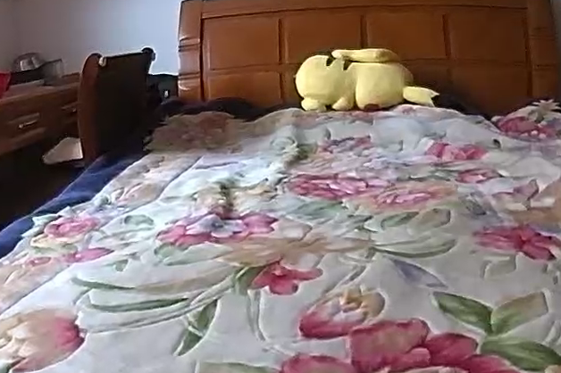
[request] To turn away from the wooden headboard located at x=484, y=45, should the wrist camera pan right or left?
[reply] left
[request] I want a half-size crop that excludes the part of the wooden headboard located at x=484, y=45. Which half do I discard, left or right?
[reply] right
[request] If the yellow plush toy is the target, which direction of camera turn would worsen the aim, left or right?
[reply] left
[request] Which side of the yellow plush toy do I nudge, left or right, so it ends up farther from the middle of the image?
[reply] left
